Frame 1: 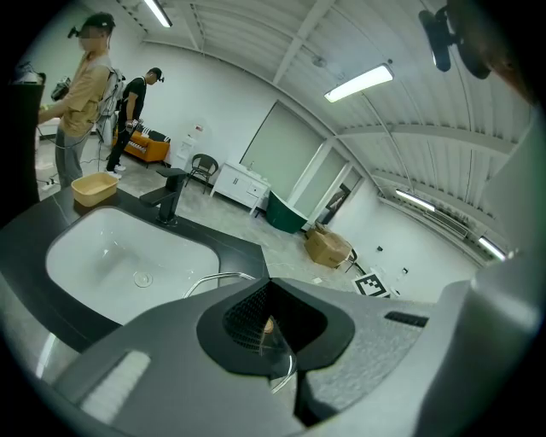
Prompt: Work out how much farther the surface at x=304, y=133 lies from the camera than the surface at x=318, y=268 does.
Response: Seen from the camera, the surface at x=304, y=133 lies further off than the surface at x=318, y=268 by about 0.49 m.

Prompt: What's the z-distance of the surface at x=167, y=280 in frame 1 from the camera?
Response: The surface at x=167, y=280 in frame 1 has a depth from the camera of 0.27 m.

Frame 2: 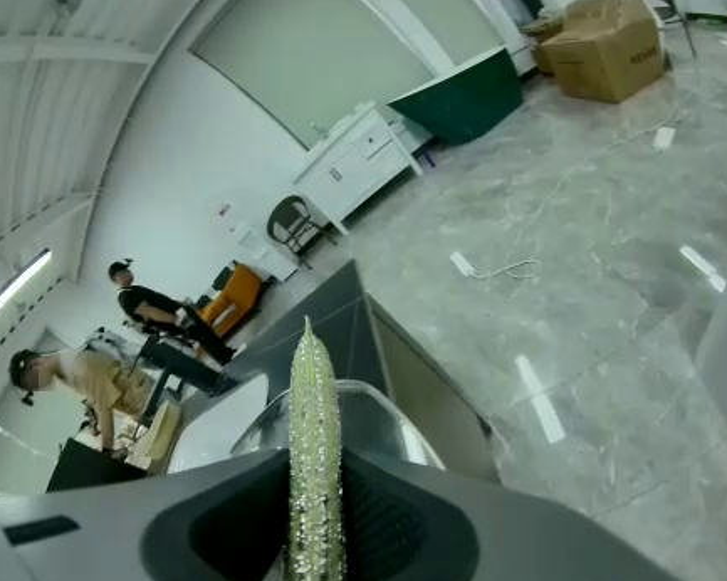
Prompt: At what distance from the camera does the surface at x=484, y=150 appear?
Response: The scene depth at the surface at x=484, y=150 is 1.94 m.

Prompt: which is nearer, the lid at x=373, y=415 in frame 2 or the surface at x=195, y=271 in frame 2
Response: Looking at the lid at x=373, y=415 in frame 2 and the surface at x=195, y=271 in frame 2, what sits nearer the lens is the lid at x=373, y=415 in frame 2.

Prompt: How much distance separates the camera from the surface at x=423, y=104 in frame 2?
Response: From where the picture was taken, the surface at x=423, y=104 in frame 2 is about 2.00 m away.

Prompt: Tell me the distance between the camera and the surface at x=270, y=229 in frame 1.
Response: From where the picture was taken, the surface at x=270, y=229 in frame 1 is about 2.84 m away.

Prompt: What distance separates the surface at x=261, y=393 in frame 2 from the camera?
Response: The camera sees the surface at x=261, y=393 in frame 2 at a depth of 0.35 m.

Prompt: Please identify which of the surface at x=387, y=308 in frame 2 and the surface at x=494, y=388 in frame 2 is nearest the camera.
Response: Of the surface at x=387, y=308 in frame 2 and the surface at x=494, y=388 in frame 2, the camera is closer to the surface at x=494, y=388 in frame 2.

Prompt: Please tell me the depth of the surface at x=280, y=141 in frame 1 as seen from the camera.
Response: Relative to the camera, the surface at x=280, y=141 in frame 1 sits at a depth of 2.90 m.

